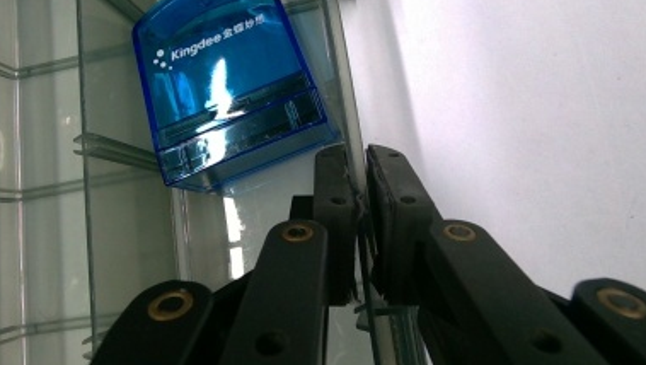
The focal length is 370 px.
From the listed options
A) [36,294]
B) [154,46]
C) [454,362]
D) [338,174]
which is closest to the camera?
[454,362]

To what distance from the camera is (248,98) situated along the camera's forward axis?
10.4cm

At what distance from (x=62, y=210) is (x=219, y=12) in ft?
0.306

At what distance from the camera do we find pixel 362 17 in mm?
125

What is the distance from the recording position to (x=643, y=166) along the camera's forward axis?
0.105 m

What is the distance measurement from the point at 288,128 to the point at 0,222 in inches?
4.52

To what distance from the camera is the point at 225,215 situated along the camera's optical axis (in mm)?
126

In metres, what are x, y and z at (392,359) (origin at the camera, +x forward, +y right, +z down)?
(0.076, 0.014, 0.036)

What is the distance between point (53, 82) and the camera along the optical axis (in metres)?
0.144

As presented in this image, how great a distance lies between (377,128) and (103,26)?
86 mm

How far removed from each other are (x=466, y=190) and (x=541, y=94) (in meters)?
0.038

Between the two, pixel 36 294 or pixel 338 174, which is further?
pixel 36 294

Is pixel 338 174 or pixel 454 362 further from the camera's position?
pixel 338 174

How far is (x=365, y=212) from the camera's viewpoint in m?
0.087

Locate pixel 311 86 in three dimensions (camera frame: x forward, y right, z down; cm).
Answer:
(10.1, -0.3, -2.6)

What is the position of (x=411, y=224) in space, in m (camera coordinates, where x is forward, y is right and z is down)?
(0.075, 0.018, 0.008)

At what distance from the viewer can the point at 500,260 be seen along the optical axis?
0.208ft

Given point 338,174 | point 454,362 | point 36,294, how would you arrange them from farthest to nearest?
point 36,294, point 338,174, point 454,362

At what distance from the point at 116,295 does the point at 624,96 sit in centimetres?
15.4

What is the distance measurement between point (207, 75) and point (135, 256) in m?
0.055

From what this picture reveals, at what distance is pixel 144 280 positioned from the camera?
0.103 meters

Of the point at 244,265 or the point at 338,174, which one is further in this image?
the point at 244,265

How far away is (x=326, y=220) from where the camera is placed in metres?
0.075
